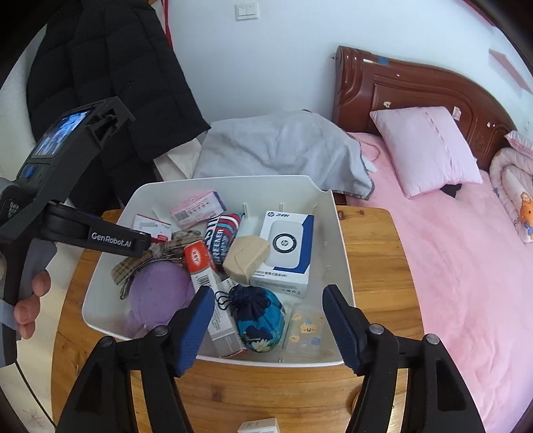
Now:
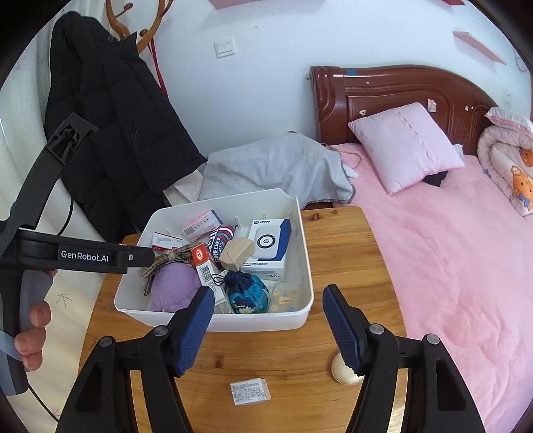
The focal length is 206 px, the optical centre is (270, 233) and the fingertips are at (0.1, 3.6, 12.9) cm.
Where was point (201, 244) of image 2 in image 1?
[199, 241]
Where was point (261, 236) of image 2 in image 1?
[277, 235]
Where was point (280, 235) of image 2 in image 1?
[303, 237]
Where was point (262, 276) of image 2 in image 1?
[277, 290]
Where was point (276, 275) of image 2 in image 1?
[295, 291]
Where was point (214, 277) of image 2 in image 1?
[219, 297]
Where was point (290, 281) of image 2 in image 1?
[312, 298]
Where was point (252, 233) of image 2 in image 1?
[265, 230]
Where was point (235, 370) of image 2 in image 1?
[237, 405]
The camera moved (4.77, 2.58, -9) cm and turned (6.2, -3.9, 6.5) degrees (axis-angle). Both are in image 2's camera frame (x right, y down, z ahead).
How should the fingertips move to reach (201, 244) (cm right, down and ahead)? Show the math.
In image 1: (199, 241)
Lens distortion: small
Without the rotation = (199, 241) rotated by (-6.2, 3.9, -6.5) degrees = (216, 270)
Shift in y = 270 - 244 = 26 px
Pixels from centre = 270 - 233 = 37 px
Depth = (focal length × move down - pixels from centre × move ahead) / shift = (206 × 2.58 - 37 × (-9)) / 26 = (531.48 - (-333)) / 26 = 864.48 / 26 = 33.2 cm
Right of the camera ≈ -11.5 cm
Down from the camera ≈ 1.8 cm
From the fingertips = (right, down, depth) - fingertips = (-11.5, 1.8, 33.2) - (0.1, 3.6, 12.9) = (-11.6, -1.8, 20.3) cm
If I closed now, would that point be between the fingertips? no
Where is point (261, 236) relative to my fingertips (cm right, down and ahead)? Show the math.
In image 1: (277, 235)
Lens distortion: small
Without the rotation = (277, 235) rotated by (-6.2, 3.9, -6.5) degrees = (293, 256)
Shift in x = 293 - 261 = 32 px
Pixels from centre = 293 - 270 = 23 px
Depth = (focal length × move right - pixels from centre × move ahead) / shift = (206 × 4.77 - 23 × (-9)) / 32 = (982.62 - (-207)) / 32 = 1189.62 / 32 = 37.2 cm
Right of the camera = (x - centre x) × depth / focal length = (261 - 270) × 37.2 / 206 = -1.6 cm
Down from the camera = (y - centre y) × depth / focal length = (236 - 233) × 37.2 / 206 = 0.5 cm
From the fingertips = (right, down, depth) - fingertips = (-1.6, 0.5, 37.2) - (0.1, 3.6, 12.9) = (-1.7, -3.1, 24.3) cm
If I closed now, would that point be between the fingertips? no
